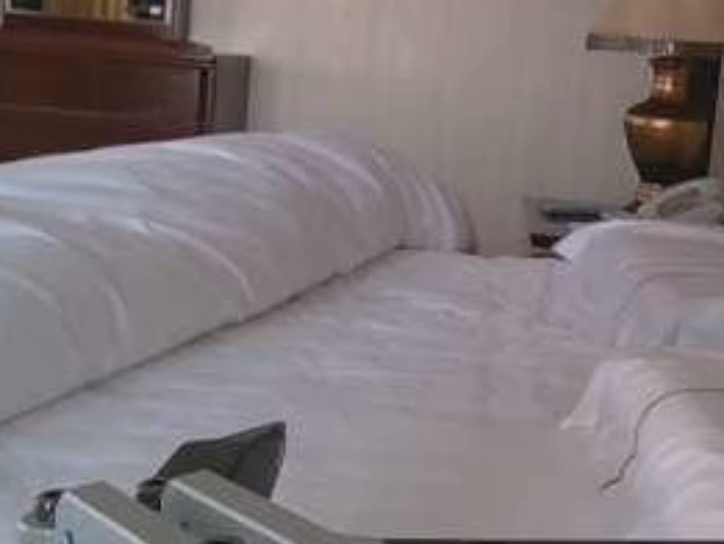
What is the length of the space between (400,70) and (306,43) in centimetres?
35.5

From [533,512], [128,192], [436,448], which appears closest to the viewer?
[533,512]

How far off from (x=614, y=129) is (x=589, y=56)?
10.90 inches

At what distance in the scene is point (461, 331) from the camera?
155.5cm

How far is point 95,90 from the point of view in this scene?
359.6 centimetres

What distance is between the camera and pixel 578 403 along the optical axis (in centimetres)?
125.2

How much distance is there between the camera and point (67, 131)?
11.898 feet

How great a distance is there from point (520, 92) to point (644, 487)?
3107mm

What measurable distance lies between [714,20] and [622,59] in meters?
1.413

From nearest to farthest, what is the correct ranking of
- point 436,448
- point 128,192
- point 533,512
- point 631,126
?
1. point 533,512
2. point 436,448
3. point 128,192
4. point 631,126

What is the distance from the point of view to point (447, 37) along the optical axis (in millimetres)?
3875

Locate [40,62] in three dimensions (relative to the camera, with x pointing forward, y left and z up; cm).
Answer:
(360.0, 102.6, 68.0)

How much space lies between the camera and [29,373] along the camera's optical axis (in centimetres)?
107.9

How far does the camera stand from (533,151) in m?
3.910

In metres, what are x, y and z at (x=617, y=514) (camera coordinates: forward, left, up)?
(0.934, -0.221, -0.209)

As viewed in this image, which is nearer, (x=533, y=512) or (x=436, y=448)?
(x=533, y=512)

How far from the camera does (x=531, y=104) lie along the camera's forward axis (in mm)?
3879

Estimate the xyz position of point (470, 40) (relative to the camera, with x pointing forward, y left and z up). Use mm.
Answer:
(3867, -392, 838)

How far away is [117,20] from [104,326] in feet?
9.971

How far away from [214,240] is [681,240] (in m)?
0.825

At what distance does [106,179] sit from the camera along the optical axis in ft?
4.467
